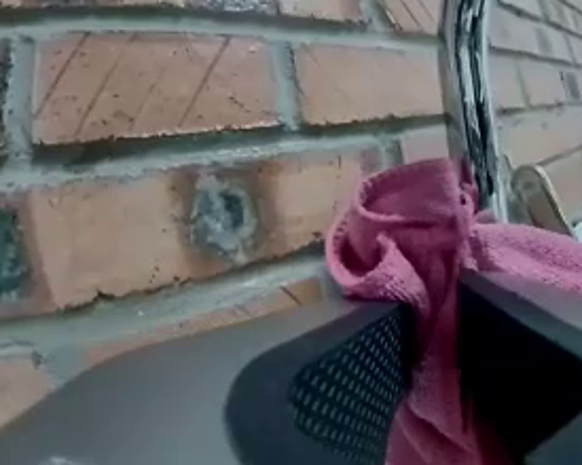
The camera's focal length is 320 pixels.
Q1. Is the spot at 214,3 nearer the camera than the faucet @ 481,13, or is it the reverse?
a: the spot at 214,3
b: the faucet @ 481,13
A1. b

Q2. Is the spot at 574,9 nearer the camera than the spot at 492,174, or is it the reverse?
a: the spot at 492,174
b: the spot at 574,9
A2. a

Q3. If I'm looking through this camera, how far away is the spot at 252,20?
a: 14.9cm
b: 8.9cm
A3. a

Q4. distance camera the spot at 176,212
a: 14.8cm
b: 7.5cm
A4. a

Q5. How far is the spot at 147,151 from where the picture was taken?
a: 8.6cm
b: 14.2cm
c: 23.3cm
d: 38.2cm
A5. b

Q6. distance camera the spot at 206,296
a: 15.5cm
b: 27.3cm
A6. a

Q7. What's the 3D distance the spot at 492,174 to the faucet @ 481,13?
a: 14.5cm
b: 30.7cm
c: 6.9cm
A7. c

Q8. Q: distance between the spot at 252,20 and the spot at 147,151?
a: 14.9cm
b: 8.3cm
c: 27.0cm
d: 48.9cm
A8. b

